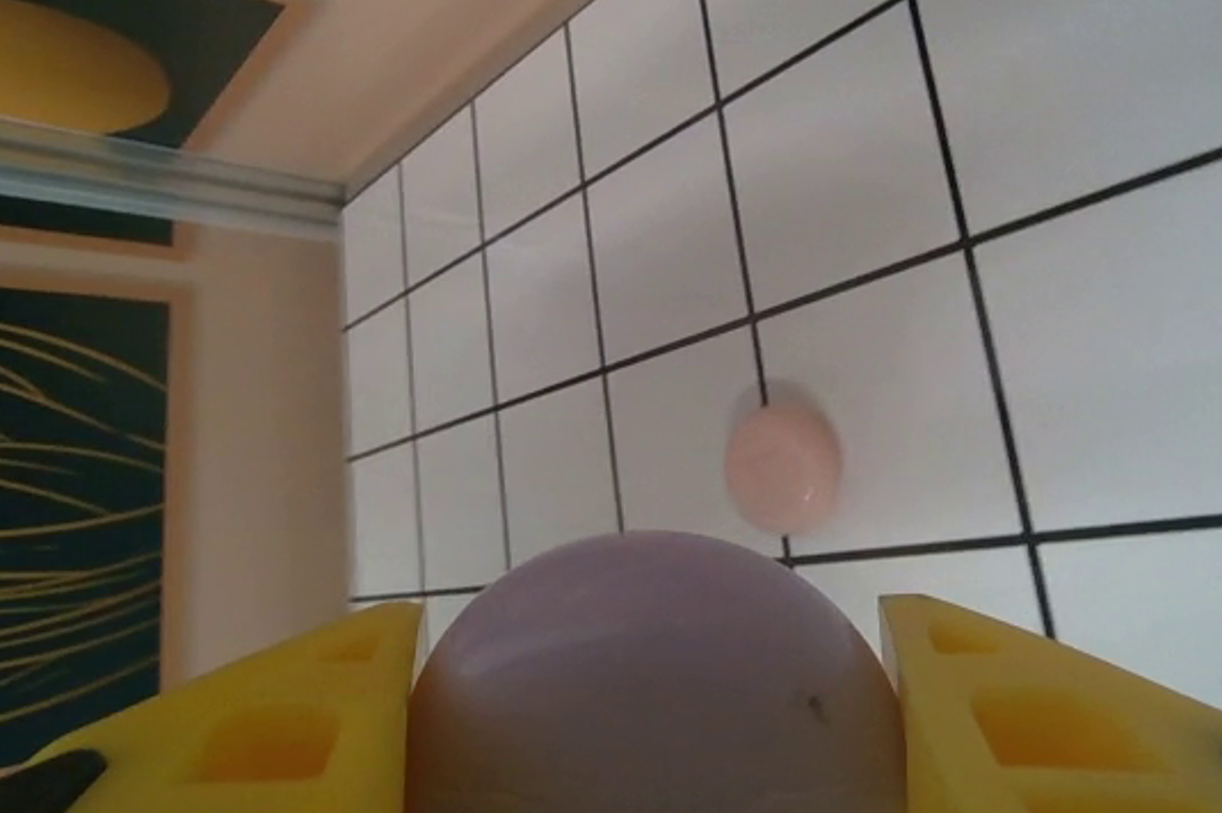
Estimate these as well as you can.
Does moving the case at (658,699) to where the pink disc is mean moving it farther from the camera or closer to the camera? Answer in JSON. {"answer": "farther"}
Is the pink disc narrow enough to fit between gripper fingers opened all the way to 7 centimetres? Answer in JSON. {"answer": true}
